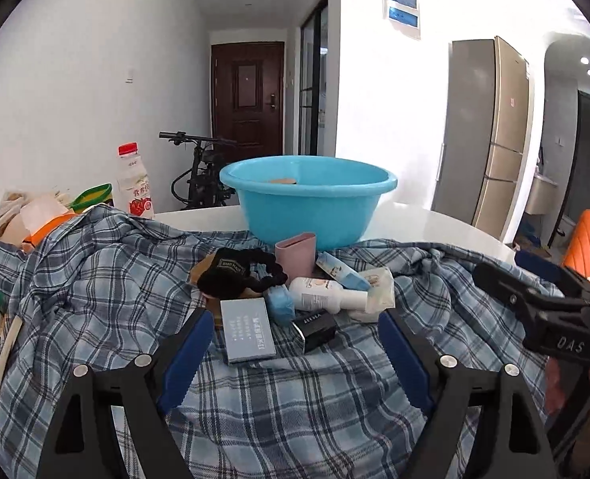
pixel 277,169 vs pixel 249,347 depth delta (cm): 31.3
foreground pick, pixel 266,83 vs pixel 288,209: pixel 288,209
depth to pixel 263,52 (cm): 317.8
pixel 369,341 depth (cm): 24.6
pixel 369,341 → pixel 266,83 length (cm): 426.7
